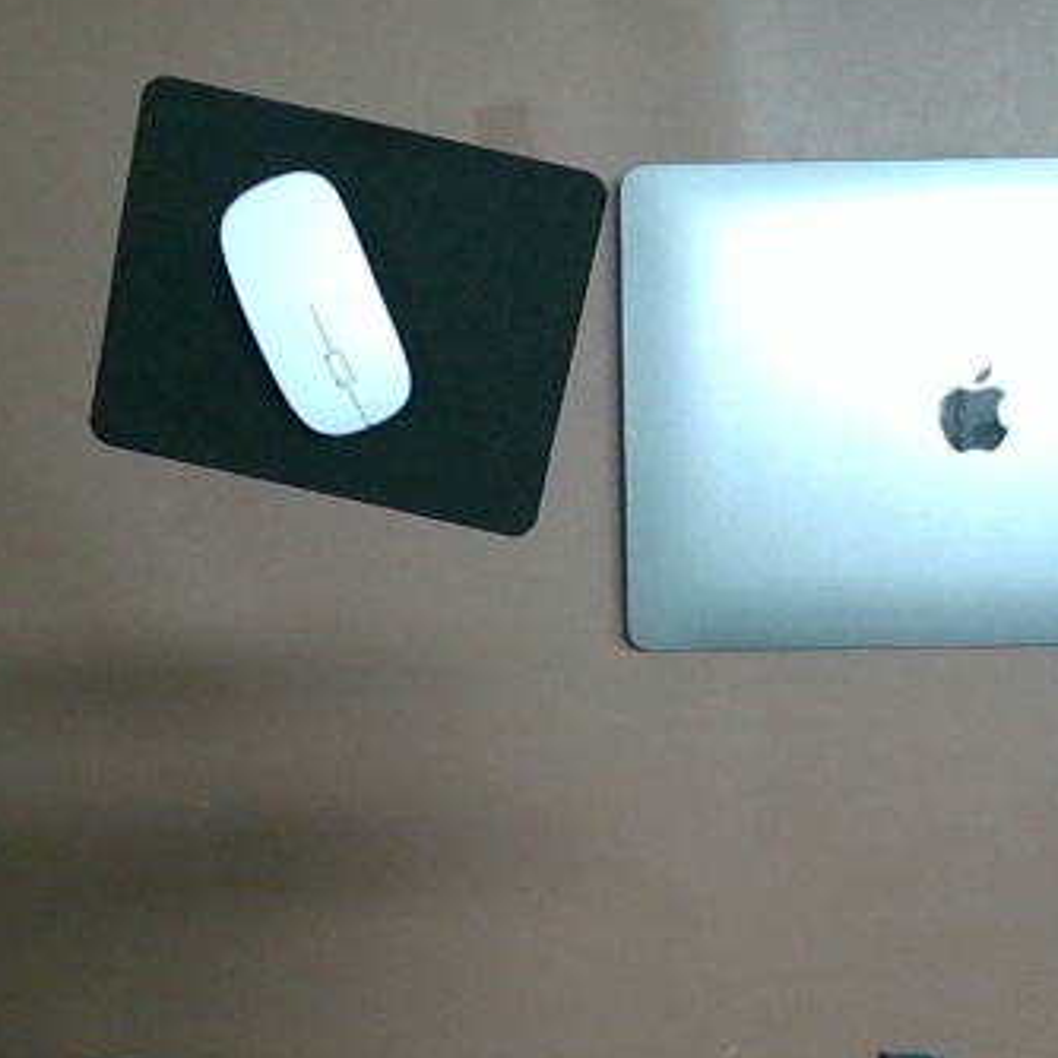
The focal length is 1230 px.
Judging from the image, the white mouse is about 111 mm long.
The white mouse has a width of 56 mm.
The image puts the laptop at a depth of 537 mm.
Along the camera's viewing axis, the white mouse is 517 mm out.
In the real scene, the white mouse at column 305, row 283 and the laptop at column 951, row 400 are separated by 283 mm, point to point.
